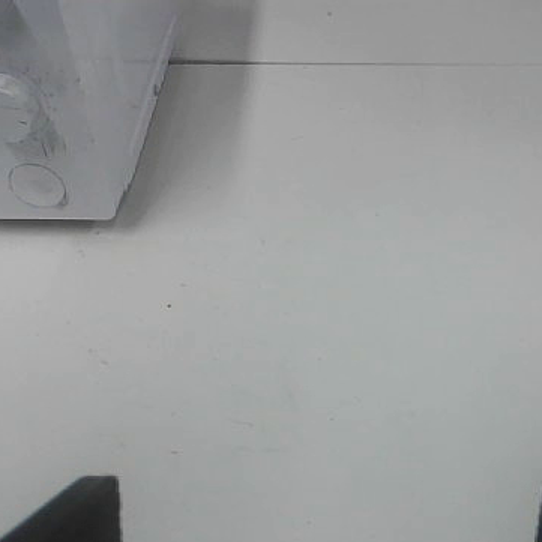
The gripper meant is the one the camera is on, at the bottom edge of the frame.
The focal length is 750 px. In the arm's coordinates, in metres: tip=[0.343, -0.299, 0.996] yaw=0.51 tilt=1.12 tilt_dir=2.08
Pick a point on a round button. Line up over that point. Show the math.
Round button: pixel (36, 183)
Going straight down, the gripper lands: below the image
Offset right in the image ~ -0.180 m
Offset up in the image ~ 0.352 m
Image right, in the arm's axes = (cos(yaw), sin(yaw)) = (cos(0.51), sin(0.51)) = (0.873, 0.488)
Image up, in the arm's axes = (-sin(yaw), cos(yaw)) = (-0.488, 0.873)
Move = offset right * image right + offset up * image up = -0.180 * (0.873, 0.488) + 0.352 * (-0.488, 0.873) = (-0.329, 0.219) m
Goal = tip + move = (0.343, -0.299) + (-0.329, 0.219) = (0.014, -0.080) m
Length of the move = sqrt((-0.329)**2 + 0.219**2) = 0.395 m
Lined up before moving (within 0.02 m)? 0.395 >= 0.02, so no
